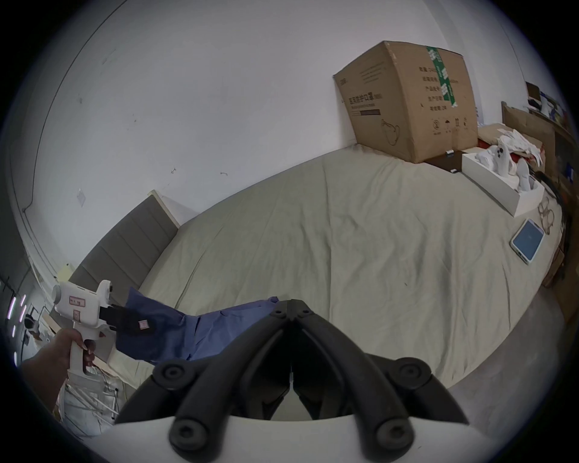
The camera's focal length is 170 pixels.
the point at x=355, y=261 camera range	12.7 inches.
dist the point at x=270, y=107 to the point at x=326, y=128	15.0 inches.
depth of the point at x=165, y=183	41.8 inches.
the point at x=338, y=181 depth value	24.9 inches.
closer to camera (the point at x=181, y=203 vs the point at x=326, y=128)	The point at x=326, y=128.
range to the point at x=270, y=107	34.4 inches.
